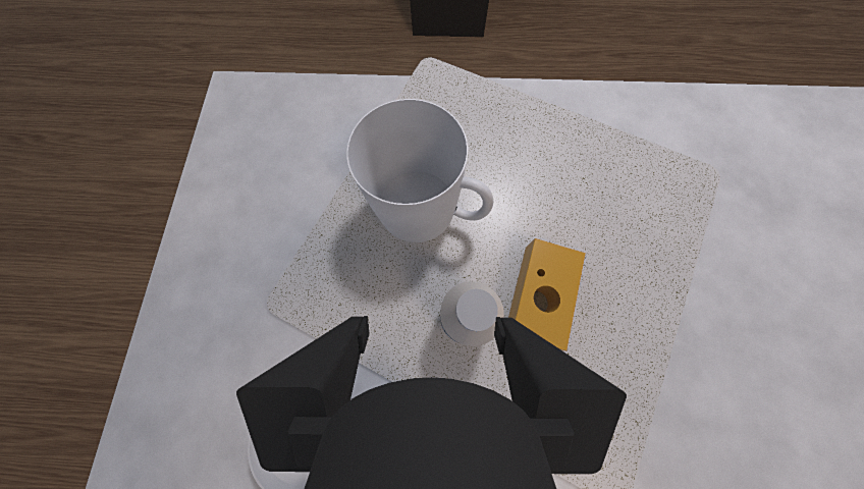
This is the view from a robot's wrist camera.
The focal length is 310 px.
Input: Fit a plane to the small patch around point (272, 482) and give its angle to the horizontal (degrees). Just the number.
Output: 75
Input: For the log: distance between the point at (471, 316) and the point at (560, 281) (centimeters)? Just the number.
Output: 12.7
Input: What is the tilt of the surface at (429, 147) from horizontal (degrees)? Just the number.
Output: 87
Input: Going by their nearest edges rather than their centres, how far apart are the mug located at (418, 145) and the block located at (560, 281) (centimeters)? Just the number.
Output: 5.5
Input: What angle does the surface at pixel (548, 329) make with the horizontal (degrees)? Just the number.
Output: 0
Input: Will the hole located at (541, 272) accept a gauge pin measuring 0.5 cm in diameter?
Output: Yes.
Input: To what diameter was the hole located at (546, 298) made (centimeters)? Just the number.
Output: 2.6
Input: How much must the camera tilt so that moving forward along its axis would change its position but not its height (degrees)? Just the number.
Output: 74
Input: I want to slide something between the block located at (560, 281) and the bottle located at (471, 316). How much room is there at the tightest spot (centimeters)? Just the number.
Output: 1.8
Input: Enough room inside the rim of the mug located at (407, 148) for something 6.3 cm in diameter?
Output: Yes.
